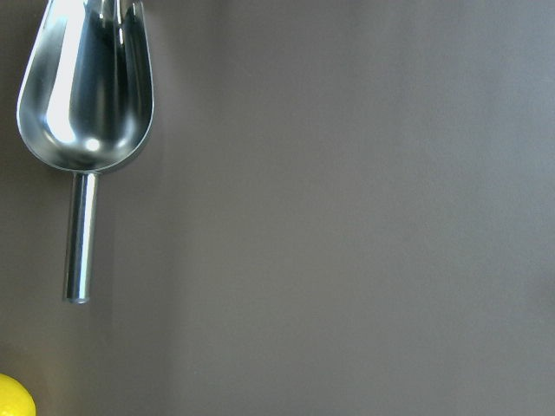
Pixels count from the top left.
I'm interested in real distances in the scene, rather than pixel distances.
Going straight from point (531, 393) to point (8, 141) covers 0.506 meters.
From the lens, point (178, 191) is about 0.336 meters away.
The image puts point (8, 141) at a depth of 0.327 meters.
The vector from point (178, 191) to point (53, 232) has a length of 0.110 meters.
